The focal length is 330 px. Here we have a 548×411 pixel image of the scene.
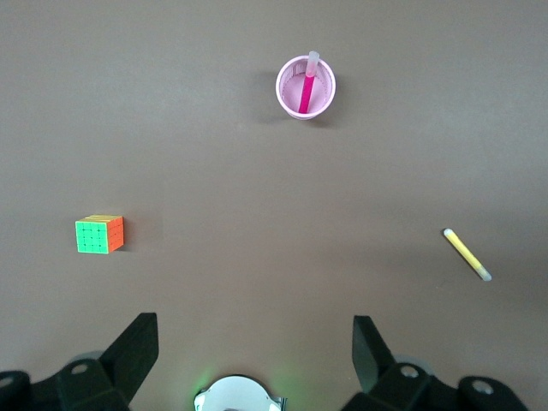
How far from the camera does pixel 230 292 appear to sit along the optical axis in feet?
2.21

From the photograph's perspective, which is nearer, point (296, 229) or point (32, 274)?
point (296, 229)

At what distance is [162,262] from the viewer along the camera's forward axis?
2.195 ft

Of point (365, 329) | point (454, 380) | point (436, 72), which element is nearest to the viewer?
point (365, 329)

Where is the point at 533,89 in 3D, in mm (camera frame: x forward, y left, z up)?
(572, -446, 208)

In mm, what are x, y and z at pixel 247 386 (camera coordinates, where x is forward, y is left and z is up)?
(698, 62, -376)

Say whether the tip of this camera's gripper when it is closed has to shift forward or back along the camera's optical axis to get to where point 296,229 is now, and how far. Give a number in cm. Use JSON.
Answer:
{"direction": "forward", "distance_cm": 47.7}

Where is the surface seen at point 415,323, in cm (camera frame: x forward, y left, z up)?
(66.7, -28.2, -23.1)

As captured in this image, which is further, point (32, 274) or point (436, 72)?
point (32, 274)

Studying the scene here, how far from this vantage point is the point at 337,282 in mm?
659

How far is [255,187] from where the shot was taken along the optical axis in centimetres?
63.0

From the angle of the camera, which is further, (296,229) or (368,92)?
(296,229)

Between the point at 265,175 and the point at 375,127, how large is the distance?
0.718 feet

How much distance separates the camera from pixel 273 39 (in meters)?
0.58

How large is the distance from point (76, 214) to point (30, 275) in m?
0.18

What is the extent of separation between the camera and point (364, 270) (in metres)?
0.65

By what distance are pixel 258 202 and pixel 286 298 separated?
0.20 metres

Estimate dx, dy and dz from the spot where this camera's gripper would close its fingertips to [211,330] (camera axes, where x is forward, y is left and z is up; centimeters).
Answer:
(52.9, 12.5, -19.1)

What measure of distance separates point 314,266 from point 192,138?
34.0 cm

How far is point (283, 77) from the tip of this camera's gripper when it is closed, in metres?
0.45

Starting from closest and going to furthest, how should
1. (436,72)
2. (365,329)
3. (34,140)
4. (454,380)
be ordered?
1. (365,329)
2. (436,72)
3. (34,140)
4. (454,380)

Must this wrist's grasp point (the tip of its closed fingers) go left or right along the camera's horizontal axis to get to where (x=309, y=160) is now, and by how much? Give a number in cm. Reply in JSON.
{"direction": "right", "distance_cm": 7.1}

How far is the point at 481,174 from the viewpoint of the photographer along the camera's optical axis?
605mm

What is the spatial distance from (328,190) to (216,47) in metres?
0.33

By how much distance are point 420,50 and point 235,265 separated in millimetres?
518

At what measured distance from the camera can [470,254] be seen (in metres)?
0.62

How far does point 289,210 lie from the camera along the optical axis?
63.5 centimetres
